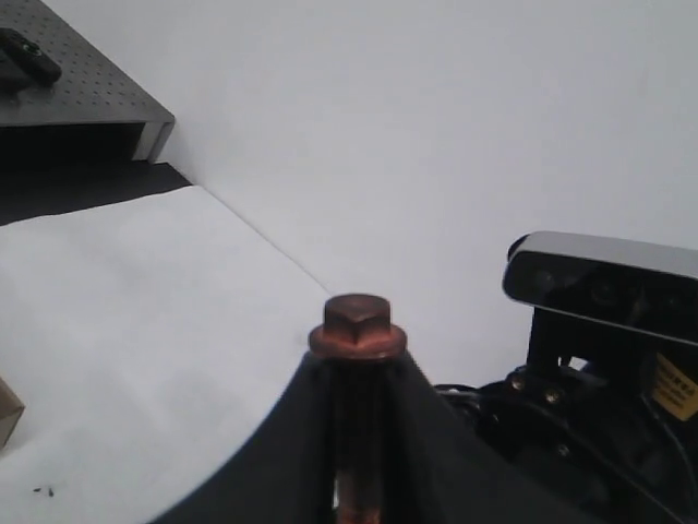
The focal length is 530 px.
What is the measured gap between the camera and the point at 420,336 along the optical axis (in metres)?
0.78

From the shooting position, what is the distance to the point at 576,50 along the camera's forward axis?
62.2cm

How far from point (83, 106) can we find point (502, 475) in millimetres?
787

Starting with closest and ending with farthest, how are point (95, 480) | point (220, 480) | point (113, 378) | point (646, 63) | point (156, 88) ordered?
point (220, 480)
point (95, 480)
point (113, 378)
point (646, 63)
point (156, 88)

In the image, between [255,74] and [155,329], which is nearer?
[155,329]

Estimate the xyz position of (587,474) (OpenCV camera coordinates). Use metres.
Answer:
(0.084, 0.079, 0.184)

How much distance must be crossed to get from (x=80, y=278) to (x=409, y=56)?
476 millimetres

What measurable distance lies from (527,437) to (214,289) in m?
0.53

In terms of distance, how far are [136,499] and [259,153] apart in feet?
1.70

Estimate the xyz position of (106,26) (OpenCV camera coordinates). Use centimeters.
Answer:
(-38.0, -34.9, 87.0)

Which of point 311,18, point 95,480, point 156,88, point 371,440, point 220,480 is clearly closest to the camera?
point 220,480

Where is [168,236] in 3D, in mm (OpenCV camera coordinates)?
(-229, -8, 708)

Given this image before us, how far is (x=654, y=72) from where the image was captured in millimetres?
598

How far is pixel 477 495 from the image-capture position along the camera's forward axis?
2.57 inches

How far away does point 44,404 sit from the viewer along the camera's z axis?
1.446 ft

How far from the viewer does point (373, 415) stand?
0.11 metres

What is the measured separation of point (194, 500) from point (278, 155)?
758mm

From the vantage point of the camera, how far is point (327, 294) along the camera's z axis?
32.50 inches

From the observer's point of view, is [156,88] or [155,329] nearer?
[155,329]

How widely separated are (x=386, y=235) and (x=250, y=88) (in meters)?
0.30

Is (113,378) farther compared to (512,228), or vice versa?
(512,228)

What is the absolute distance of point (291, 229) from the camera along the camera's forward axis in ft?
2.70

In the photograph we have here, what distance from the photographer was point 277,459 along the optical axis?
0.245 feet
